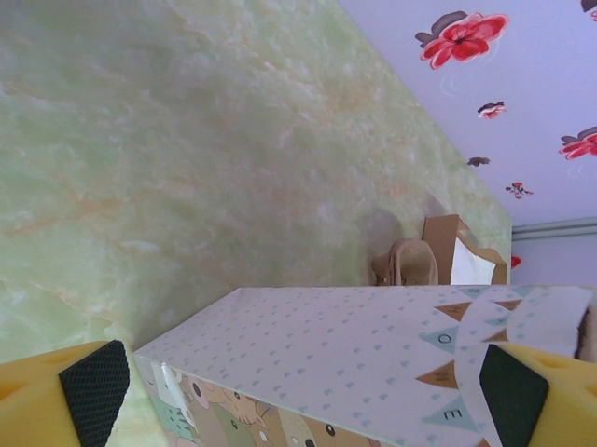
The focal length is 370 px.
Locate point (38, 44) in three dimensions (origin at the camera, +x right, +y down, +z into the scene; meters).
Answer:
(-0.188, -0.130, 0.262)

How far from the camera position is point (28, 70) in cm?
25.6

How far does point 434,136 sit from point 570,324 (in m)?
0.588

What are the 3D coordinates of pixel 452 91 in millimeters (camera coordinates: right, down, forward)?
(260, -222, 614)

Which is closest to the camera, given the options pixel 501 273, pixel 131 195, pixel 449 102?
pixel 131 195

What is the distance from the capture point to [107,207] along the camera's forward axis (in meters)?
0.280

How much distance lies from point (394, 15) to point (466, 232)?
0.419 meters

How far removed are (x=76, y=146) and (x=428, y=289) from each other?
0.265m

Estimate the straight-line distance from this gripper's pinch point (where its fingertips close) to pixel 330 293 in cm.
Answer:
16.4

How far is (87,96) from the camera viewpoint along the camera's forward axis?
28.0cm

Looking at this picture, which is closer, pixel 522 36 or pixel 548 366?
pixel 548 366

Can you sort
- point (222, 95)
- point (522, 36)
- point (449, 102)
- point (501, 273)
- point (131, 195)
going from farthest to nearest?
point (501, 273), point (449, 102), point (522, 36), point (222, 95), point (131, 195)

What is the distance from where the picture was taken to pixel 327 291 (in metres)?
0.264

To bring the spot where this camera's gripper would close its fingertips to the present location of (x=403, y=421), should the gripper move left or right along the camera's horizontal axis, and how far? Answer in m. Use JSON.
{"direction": "right", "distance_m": 0.036}

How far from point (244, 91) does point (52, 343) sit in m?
0.283

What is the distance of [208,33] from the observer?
1.193 feet

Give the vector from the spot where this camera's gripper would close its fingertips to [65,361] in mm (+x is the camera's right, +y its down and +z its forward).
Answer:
(-51, 0, -18)

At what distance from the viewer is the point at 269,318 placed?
25.1 cm

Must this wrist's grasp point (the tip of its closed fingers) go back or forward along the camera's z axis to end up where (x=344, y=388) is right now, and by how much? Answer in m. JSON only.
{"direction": "forward", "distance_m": 0.059}

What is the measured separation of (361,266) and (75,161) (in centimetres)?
34.3

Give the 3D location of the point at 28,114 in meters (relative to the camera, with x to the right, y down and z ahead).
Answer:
(-0.188, -0.076, 0.253)

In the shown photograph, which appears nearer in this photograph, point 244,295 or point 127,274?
point 127,274

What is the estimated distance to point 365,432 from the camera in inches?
5.04

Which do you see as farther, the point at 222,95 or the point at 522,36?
the point at 522,36

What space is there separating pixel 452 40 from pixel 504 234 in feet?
1.692

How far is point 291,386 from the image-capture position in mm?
169

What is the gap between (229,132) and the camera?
0.367m
